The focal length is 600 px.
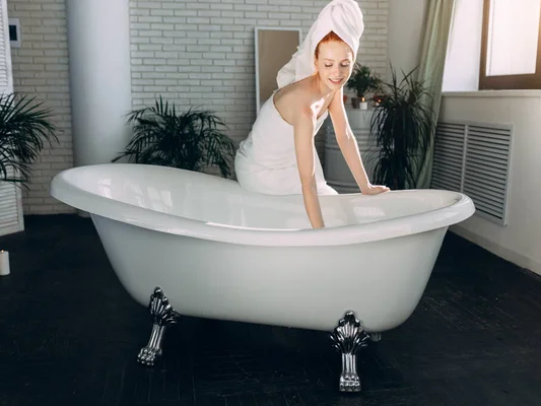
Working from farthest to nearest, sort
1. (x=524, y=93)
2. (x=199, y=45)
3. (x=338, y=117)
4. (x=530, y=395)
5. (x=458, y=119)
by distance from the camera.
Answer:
(x=199, y=45) → (x=458, y=119) → (x=524, y=93) → (x=338, y=117) → (x=530, y=395)

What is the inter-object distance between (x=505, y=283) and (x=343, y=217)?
1.25 m

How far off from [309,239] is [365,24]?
402 centimetres

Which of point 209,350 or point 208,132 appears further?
point 208,132

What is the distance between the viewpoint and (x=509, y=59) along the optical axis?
174 inches

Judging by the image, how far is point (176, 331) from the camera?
2798 mm

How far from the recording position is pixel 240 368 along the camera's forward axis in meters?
2.42

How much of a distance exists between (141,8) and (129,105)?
846 millimetres

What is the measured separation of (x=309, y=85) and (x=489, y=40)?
2754 mm

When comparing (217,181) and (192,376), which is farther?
(217,181)

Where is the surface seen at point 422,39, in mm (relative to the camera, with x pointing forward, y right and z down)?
(4868, 1242, -1337)

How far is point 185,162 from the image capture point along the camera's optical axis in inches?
191

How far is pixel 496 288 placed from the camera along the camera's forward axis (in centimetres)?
339

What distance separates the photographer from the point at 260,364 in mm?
2457

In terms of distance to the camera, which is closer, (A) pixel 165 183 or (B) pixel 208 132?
(A) pixel 165 183

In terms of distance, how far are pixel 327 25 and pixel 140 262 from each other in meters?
1.16

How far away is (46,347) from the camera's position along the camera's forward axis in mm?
2628

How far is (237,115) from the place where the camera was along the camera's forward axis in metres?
5.49

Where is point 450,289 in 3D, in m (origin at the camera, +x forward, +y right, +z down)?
(3.38, 1.02, 0.49)

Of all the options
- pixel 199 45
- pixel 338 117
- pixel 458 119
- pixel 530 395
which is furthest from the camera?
pixel 199 45

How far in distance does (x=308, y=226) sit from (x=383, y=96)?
6.43 ft

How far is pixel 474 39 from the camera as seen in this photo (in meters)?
4.75

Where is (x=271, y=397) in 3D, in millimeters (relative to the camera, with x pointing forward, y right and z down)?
(2191, 4, 713)
